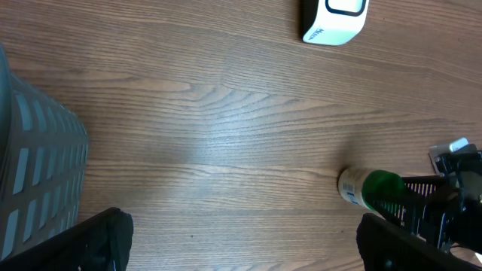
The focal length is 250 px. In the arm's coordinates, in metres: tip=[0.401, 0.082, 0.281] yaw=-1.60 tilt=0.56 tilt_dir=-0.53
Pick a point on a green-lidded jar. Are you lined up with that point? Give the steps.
Green-lidded jar: at (360, 181)
Spot straight below the gripper: (186, 162)
Error right in the picture ≈ 0.272 m
Error up in the picture ≈ -0.029 m
Picture right, in the arm's axes = (cos(yaw), sin(yaw)) = (cos(-1.60), sin(-1.60)) = (-0.029, -1.000)
Picture up, in the arm's axes = (-sin(yaw), cos(yaw)) = (1.000, -0.029)
Move = error right · picture right + error up · picture up = 0.272 · (-0.029, -1.000) + (-0.029) · (1.000, -0.029) = (-0.037, -0.271) m
Goal = tip + move = (0.401, 0.082) + (-0.037, -0.271) = (0.364, -0.189) m
Length of the move = √((-0.037)² + (-0.271)²) = 0.274 m
Lined up (within 0.02 m)? 0.274 ≥ 0.02, so no
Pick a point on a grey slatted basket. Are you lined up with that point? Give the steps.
Grey slatted basket: at (44, 138)
Spot straight below the gripper: (186, 162)
Error right in the picture ≈ -0.113 m
Error up in the picture ≈ 0.033 m
Picture right, in the arm's axes = (cos(yaw), sin(yaw)) = (cos(-1.60), sin(-1.60)) = (-0.029, -1.000)
Picture up, in the arm's axes = (-sin(yaw), cos(yaw)) = (1.000, -0.029)
Move = error right · picture right + error up · picture up = -0.113 · (-0.029, -1.000) + 0.033 · (1.000, -0.029) = (0.036, 0.112) m
Goal = tip + move = (0.401, 0.082) + (0.036, 0.112) = (0.437, 0.194) m
Length of the move = √(0.036² + 0.112²) = 0.118 m
Lined up (within 0.02 m)? 0.118 ≥ 0.02, so no
